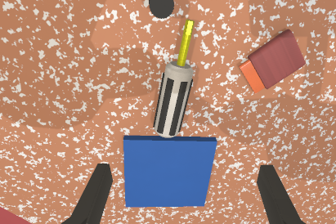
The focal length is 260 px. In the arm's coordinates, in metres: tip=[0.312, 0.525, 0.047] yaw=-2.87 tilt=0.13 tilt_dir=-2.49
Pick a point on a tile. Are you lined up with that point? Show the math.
Tile: pixel (168, 170)
Spot straight below the gripper: (168, 86)
Offset right in the image: about -0.003 m
Offset up in the image: about -0.100 m
Image right, in the arm's axes = (cos(yaw), sin(yaw)) = (cos(-2.87), sin(-2.87)) = (-0.963, -0.268)
Image up, in the arm's axes = (-sin(yaw), cos(yaw)) = (0.268, -0.963)
Move = offset right * image right + offset up * image up = -0.003 * (-0.963, -0.268) + (-0.100) * (0.268, -0.963) = (-0.024, 0.097) m
Target = tip + move = (0.312, 0.525) + (-0.024, 0.097) = (0.288, 0.622) m
Distance to move = sqrt((-0.024)^2 + 0.097^2) = 0.100 m
Lined up (within 0.02 m)? 0.100 >= 0.02, so no
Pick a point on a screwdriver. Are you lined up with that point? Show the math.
Screwdriver: pixel (175, 90)
Spot straight below the gripper: (168, 86)
Offset right in the image: about 0.005 m
Offset up in the image: about -0.004 m
Image right, in the arm's axes = (cos(yaw), sin(yaw)) = (cos(-2.87), sin(-2.87)) = (-0.963, -0.268)
Image up, in the arm's axes = (-sin(yaw), cos(yaw)) = (0.268, -0.963)
Move = offset right * image right + offset up * image up = 0.005 * (-0.963, -0.268) + (-0.004) * (0.268, -0.963) = (-0.006, 0.003) m
Target = tip + move = (0.312, 0.525) + (-0.006, 0.003) = (0.306, 0.528) m
Distance to move = sqrt((-0.006)^2 + 0.003^2) = 0.007 m
Lined up (within 0.02 m)? 0.007 < 0.02, so yes
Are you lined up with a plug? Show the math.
Plug: pixel (272, 61)
Spot straight below the gripper: (168, 86)
Offset right in the image: about 0.090 m
Offset up in the image: about 0.012 m
Image right, in the arm's axes = (cos(yaw), sin(yaw)) = (cos(-2.87), sin(-2.87)) = (-0.963, -0.268)
Image up, in the arm's axes = (-sin(yaw), cos(yaw)) = (0.268, -0.963)
Move = offset right * image right + offset up * image up = 0.090 * (-0.963, -0.268) + 0.012 * (0.268, -0.963) = (-0.083, -0.036) m
Target = tip + move = (0.312, 0.525) + (-0.083, -0.036) = (0.229, 0.489) m
Distance to move = sqrt((-0.083)^2 + (-0.036)^2) = 0.090 m
Lined up (within 0.02 m)? 0.090 >= 0.02, so no
